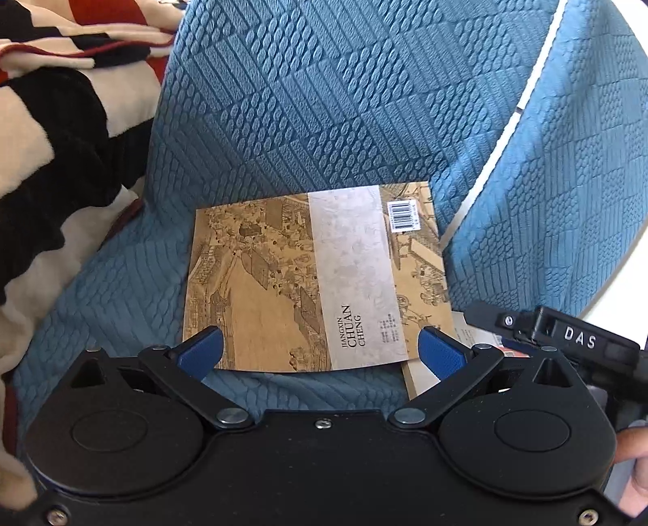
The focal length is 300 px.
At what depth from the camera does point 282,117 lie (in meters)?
0.283

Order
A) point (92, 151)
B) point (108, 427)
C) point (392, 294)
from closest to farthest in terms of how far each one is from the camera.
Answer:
1. point (108, 427)
2. point (92, 151)
3. point (392, 294)

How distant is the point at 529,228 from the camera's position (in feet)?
1.006

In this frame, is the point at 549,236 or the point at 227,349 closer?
the point at 227,349

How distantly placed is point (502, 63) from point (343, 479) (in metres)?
0.355

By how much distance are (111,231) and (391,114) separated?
0.321 metres

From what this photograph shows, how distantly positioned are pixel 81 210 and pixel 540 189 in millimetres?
480

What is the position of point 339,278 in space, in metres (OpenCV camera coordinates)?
(0.017, 0.024, 0.296)

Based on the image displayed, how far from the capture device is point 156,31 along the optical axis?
28.3 centimetres

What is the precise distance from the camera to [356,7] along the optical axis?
0.712ft

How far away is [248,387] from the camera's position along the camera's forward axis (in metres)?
0.220

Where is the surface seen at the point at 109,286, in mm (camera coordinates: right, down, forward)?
(-197, 30, 230)

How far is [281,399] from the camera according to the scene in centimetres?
22.2

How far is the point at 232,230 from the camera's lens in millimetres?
310

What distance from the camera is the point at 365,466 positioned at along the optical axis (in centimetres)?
4.5

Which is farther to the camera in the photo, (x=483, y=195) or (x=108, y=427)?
(x=483, y=195)

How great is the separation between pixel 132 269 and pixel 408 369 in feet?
0.937
